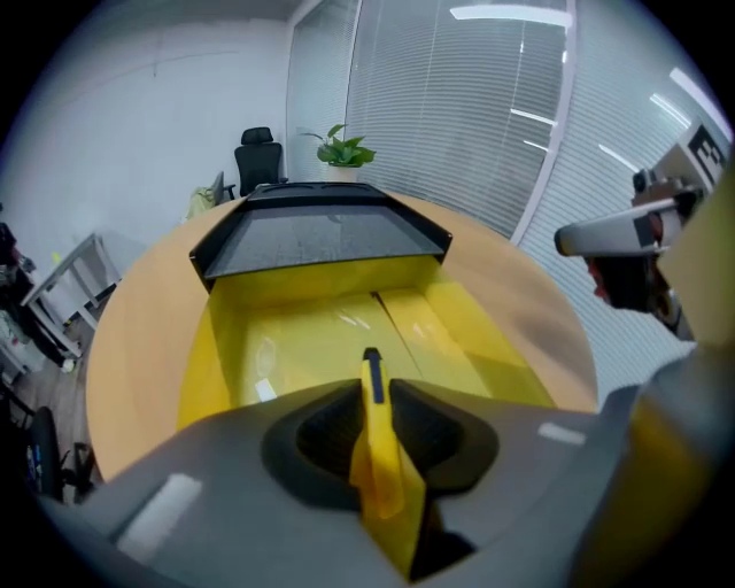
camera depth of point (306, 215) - 19.6 cm.
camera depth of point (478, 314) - 12.8 cm.
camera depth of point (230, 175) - 142.1 cm.
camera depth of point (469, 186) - 57.8 cm.
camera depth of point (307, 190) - 23.6 cm.
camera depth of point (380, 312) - 16.4 cm.
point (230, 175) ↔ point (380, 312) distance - 244.9 cm.
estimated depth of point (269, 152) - 140.1 cm.
